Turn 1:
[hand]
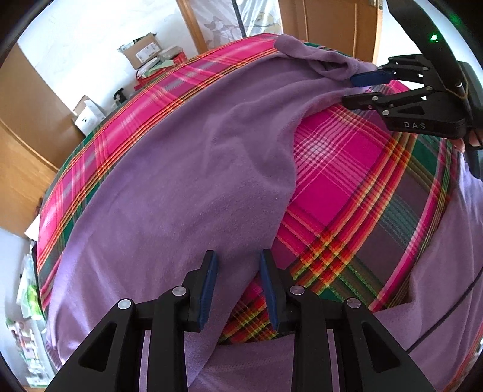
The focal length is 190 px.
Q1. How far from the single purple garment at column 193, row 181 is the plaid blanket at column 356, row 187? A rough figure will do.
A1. From the plaid blanket at column 356, row 187 to the single purple garment at column 193, row 181 it is 0.14 m.

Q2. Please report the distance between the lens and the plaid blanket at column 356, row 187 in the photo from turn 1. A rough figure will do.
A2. Along the camera's viewing axis, the plaid blanket at column 356, row 187 in the photo from turn 1 is 0.13 m out.

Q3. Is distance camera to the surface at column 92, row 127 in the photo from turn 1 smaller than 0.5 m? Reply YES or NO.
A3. NO

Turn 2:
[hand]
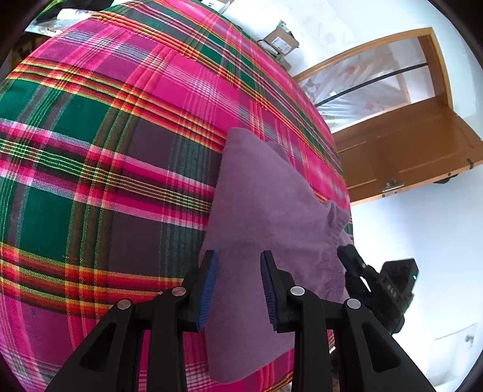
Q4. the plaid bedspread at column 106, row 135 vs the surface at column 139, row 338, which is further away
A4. Of the pair the plaid bedspread at column 106, row 135 and the surface at column 139, row 338, the one farther out is the plaid bedspread at column 106, row 135.

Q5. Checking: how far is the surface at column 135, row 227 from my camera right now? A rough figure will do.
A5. In camera coordinates, the surface at column 135, row 227 has a depth of 0.10 m.

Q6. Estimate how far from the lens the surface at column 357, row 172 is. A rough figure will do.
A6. The camera is separated from the surface at column 357, row 172 by 1.23 m.

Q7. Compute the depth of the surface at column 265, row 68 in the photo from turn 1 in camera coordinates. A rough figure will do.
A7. From where the picture was taken, the surface at column 265, row 68 in the photo from turn 1 is about 0.20 m away.

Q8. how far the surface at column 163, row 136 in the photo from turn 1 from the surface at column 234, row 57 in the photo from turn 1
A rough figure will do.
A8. The actual distance between the surface at column 163, row 136 in the photo from turn 1 and the surface at column 234, row 57 in the photo from turn 1 is close to 0.24 m.

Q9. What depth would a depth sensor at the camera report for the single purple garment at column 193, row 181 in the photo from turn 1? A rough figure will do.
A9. The single purple garment at column 193, row 181 in the photo from turn 1 has a depth from the camera of 0.16 m.

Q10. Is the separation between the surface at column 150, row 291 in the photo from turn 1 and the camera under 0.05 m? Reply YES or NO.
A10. NO

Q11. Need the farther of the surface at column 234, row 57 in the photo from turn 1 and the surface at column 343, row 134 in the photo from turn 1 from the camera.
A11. Between the surface at column 234, row 57 in the photo from turn 1 and the surface at column 343, row 134 in the photo from turn 1, the greater distance from the camera belongs to the surface at column 234, row 57 in the photo from turn 1.

